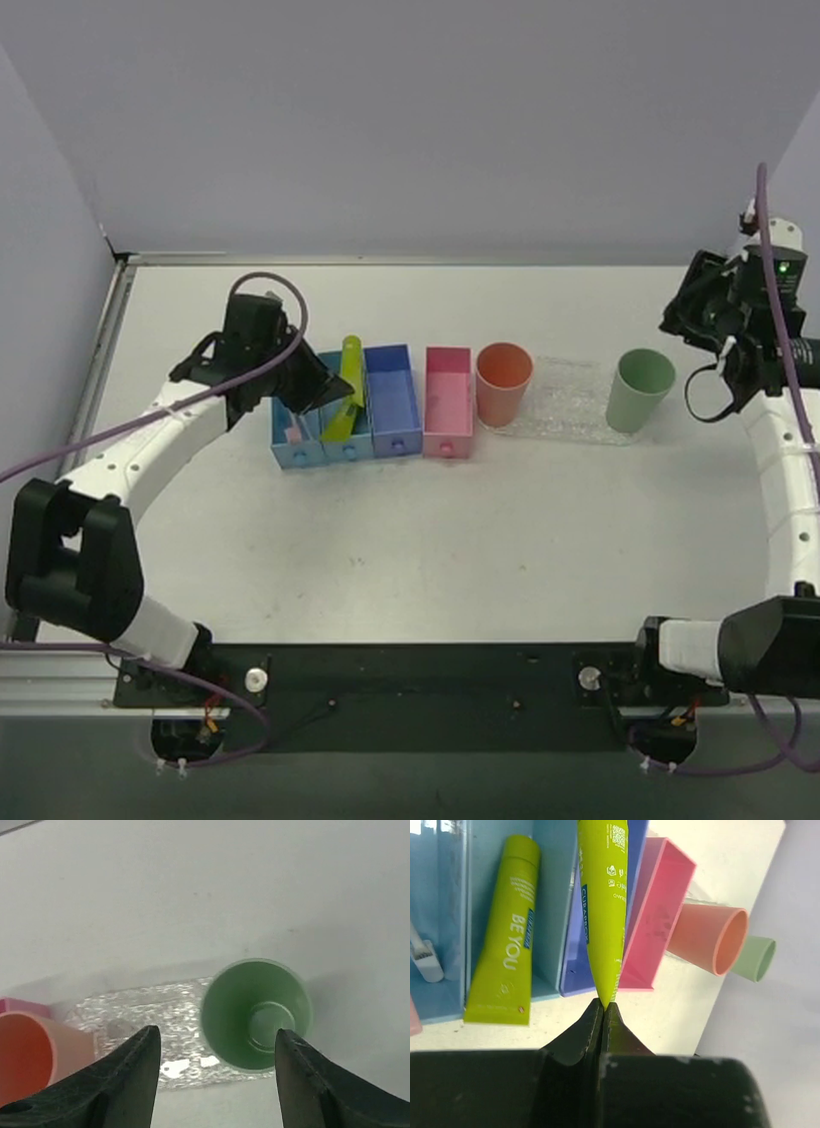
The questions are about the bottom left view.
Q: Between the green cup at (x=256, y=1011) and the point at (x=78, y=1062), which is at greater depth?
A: the green cup at (x=256, y=1011)
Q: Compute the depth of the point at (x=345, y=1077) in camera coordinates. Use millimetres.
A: It's about 93 millimeters away.
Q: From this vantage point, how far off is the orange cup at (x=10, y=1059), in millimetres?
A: I'd say 382 millimeters.
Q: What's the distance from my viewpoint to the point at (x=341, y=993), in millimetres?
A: 409 millimeters from the camera.
